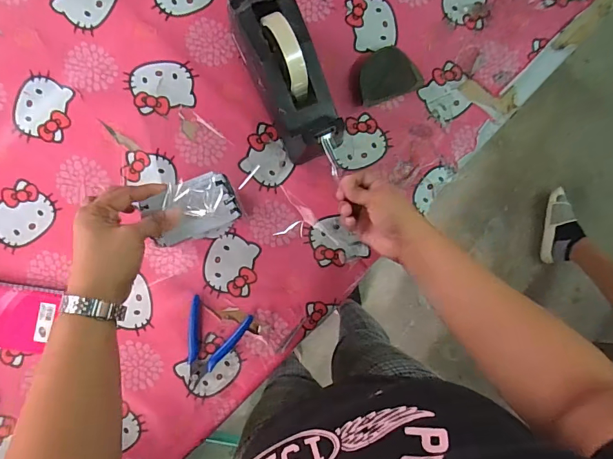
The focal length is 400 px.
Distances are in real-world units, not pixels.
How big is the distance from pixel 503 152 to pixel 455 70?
81.4cm

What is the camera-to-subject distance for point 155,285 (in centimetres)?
53.6

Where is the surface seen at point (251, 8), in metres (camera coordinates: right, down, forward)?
(-0.063, -0.254, 0.459)

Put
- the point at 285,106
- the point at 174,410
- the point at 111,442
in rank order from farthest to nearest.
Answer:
the point at 174,410, the point at 285,106, the point at 111,442

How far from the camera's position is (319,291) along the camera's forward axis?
0.559 metres

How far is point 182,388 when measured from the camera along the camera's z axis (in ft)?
1.772

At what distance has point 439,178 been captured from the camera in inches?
22.55

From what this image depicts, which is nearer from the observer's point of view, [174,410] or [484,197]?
[174,410]

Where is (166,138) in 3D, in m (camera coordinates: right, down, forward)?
(-0.190, -0.122, 0.539)

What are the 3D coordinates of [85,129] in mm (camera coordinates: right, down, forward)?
(-293, -133, 529)

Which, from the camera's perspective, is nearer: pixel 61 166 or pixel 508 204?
pixel 61 166

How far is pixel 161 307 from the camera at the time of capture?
1.772 feet

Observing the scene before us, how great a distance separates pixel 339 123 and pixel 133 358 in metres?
0.405

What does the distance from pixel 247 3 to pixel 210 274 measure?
1.112 ft

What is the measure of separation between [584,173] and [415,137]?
4.813 feet

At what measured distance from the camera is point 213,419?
0.540 m

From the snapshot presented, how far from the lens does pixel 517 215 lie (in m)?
1.297

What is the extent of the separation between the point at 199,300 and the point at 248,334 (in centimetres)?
8.2

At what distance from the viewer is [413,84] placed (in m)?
0.551

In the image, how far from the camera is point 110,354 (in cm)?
34.8

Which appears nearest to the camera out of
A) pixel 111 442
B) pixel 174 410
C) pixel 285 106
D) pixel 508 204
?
pixel 111 442

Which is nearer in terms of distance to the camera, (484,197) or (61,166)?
(61,166)

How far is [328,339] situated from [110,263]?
96.1 cm
